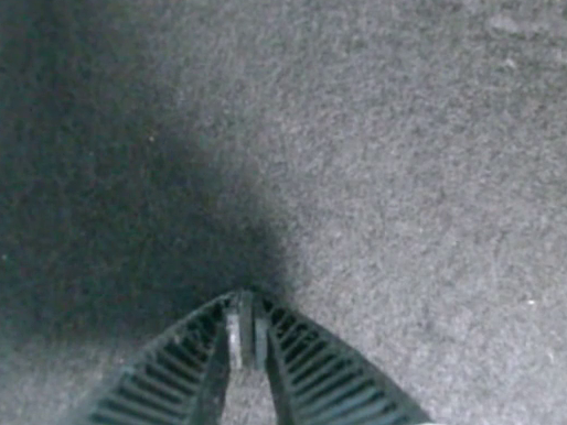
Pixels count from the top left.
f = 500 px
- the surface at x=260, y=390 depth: 132 millimeters
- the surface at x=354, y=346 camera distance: 129 millimeters
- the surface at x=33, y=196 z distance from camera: 125 millimeters
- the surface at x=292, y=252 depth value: 126 millimeters
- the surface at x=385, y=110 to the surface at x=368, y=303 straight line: 50 millimeters
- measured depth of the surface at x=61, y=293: 126 millimeters
